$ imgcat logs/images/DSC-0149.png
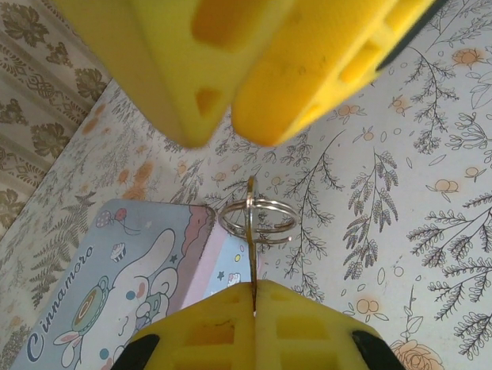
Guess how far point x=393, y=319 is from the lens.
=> It's 7.3in away.
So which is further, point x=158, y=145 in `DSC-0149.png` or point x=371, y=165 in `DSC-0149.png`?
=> I think point x=158, y=145 in `DSC-0149.png`.
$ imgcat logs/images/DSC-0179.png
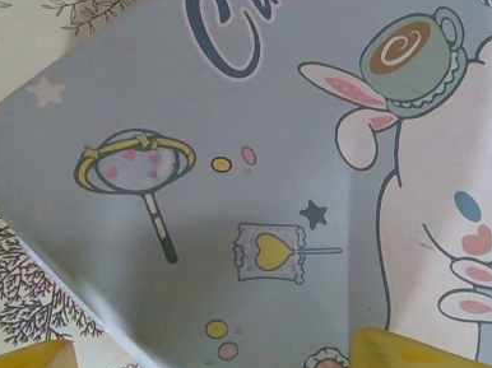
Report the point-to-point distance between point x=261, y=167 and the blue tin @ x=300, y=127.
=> Roughly 0.5in in a straight line.
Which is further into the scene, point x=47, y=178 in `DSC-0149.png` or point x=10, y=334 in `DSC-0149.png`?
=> Farther: point x=47, y=178 in `DSC-0149.png`
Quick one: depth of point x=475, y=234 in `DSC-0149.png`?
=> The depth is 7.4in.
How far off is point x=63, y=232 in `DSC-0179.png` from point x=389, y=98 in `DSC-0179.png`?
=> I'd say 3.2in.
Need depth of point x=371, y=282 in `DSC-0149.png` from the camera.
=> That's 7.9in.
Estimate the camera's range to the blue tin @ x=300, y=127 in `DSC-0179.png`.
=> The camera is 4.5in from the blue tin @ x=300, y=127 in `DSC-0179.png`.
